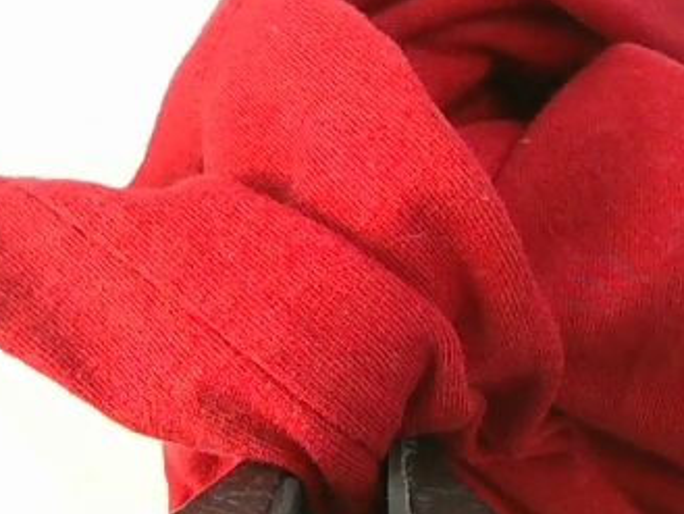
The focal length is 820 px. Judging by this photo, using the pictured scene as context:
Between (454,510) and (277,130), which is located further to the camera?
(277,130)

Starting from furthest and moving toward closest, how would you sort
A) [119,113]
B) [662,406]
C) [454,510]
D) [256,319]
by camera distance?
[119,113]
[662,406]
[256,319]
[454,510]

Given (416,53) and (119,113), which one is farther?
(119,113)

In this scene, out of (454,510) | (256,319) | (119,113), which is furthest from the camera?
(119,113)

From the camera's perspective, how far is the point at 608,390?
5.12 inches

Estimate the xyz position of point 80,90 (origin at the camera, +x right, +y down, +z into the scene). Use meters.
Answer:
(-0.193, -0.122, 0.622)

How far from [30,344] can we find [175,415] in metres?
0.02

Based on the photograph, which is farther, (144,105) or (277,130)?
(144,105)

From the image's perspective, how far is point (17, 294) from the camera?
0.12m

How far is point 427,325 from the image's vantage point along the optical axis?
112 millimetres

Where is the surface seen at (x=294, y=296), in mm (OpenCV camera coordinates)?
(-6, 5, 110)

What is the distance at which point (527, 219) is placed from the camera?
131 mm

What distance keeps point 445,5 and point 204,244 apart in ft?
0.20

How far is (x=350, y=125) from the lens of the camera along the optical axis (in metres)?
0.12

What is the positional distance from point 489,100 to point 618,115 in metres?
0.03

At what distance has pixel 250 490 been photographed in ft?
0.32

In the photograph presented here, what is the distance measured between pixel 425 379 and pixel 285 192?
0.114ft

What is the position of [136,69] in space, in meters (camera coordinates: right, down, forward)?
(-0.153, -0.139, 0.628)

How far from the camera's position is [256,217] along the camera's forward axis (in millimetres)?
117

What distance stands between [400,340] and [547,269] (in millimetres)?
33

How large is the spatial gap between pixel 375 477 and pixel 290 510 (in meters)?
0.02

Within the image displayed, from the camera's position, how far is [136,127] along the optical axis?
0.66 m

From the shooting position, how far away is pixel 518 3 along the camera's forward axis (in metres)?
0.14
